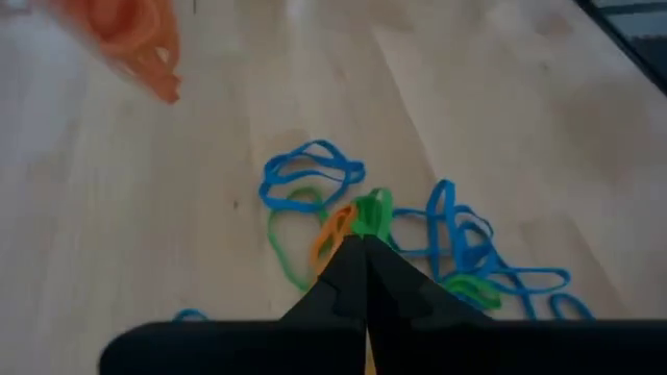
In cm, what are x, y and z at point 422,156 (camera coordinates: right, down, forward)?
(6.6, -2.6, 25.7)

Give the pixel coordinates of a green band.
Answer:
[372,211]

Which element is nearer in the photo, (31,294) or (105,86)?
(31,294)

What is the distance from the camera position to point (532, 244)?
22.5 centimetres

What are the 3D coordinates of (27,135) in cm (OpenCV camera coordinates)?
(-23.2, -4.1, 25.1)

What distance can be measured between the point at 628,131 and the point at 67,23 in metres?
0.517

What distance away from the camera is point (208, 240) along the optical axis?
21.6 cm

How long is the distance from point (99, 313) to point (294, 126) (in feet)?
0.575

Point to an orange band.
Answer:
(334, 239)

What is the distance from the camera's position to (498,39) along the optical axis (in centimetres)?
33.7

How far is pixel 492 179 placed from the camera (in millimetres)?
250

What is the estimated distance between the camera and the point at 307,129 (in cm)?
26.6

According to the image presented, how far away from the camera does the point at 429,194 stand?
0.789 ft

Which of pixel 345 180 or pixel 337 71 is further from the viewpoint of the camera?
pixel 337 71

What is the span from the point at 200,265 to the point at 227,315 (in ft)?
0.119

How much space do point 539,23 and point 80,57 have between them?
17.72 inches

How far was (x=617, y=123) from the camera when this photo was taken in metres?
0.285

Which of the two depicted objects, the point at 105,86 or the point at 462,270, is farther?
the point at 105,86

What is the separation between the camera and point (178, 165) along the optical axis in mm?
244
